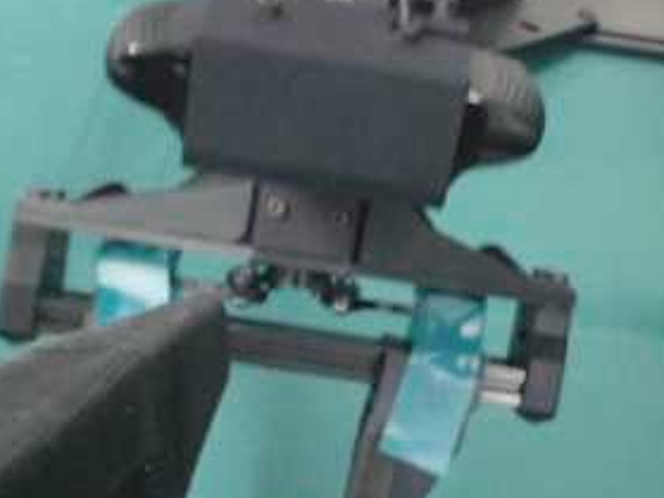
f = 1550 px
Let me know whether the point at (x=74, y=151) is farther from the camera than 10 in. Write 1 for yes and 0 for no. 1
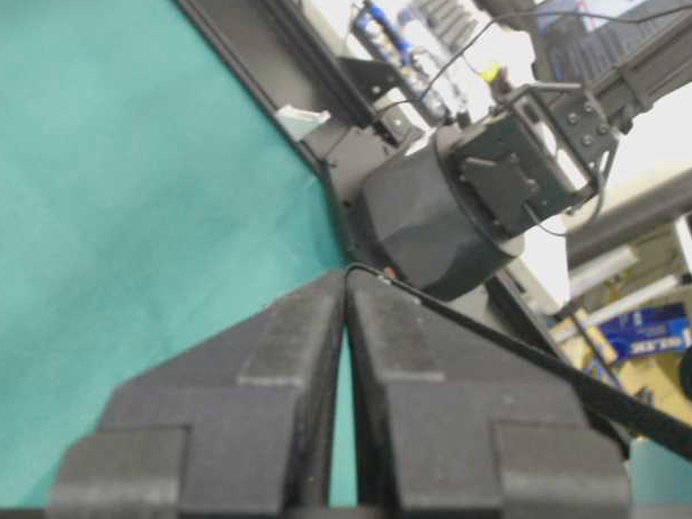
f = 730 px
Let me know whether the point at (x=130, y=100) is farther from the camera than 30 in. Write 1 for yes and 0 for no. 0
